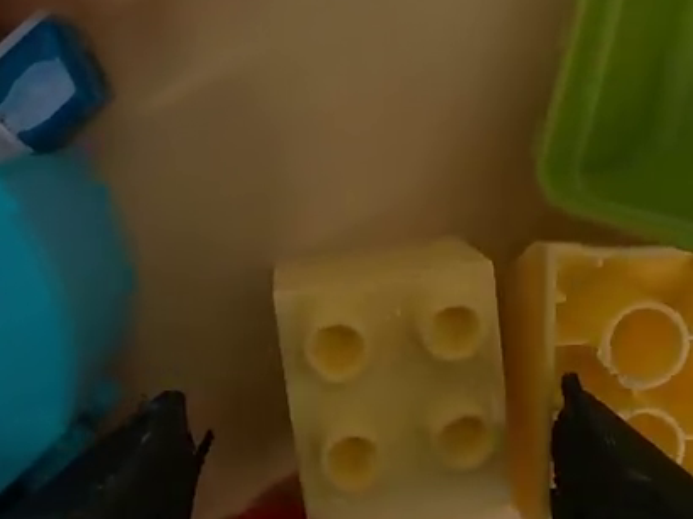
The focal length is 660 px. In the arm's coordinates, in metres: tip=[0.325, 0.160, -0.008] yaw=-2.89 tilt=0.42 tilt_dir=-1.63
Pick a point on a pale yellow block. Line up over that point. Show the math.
Pale yellow block: pixel (394, 377)
Where the gripper would land: (366, 421)
Offset right in the picture ≈ 0.005 m
Offset up in the picture ≈ 0.007 m
Picture right, in the arm's axes = (cos(yaw), sin(yaw)) = (cos(-2.89), sin(-2.89)) = (-0.969, -0.249)
Picture up, in the arm's axes = (-sin(yaw), cos(yaw)) = (0.249, -0.969)
Move = offset right * picture right + offset up * picture up = 0.005 * (-0.969, -0.249) + 0.007 * (0.249, -0.969) = (-0.003, -0.008) m
Goal = tip + move = (0.325, 0.160) + (-0.003, -0.008) = (0.322, 0.152) m
Length of the move = sqrt((-0.003)^2 + (-0.008)^2) = 0.009 m
Lined up to begin with (within 0.02 m)? 0.009 < 0.02, so yes
